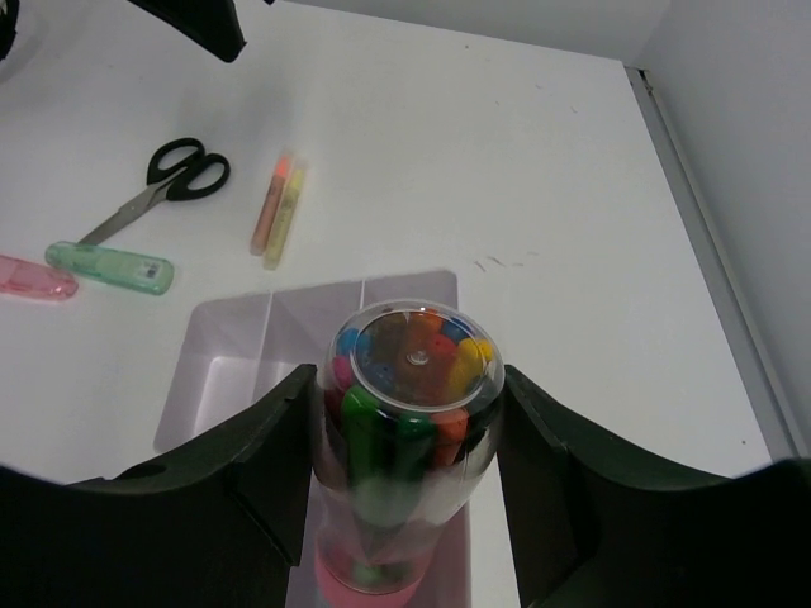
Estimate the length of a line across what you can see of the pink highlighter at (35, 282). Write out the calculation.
Real size ≈ 2.5 cm
Edge pixels: (32, 298), (40, 264)
Size in the image = √((40 − 32)² + (298 − 264)²) = 35 px
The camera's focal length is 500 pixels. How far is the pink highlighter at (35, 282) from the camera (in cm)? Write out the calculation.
Distance from the camera = focal length × real size / size in the image = 500 × 2.5 / 35 = 35.7 cm
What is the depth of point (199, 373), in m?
0.33
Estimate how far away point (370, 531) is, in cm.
13.2
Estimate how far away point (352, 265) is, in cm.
41.2
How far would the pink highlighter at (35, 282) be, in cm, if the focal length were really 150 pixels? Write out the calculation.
Distance from the camera = focal length × real size / size in the image = 150 × 2.5 / 35 = 10.7 cm
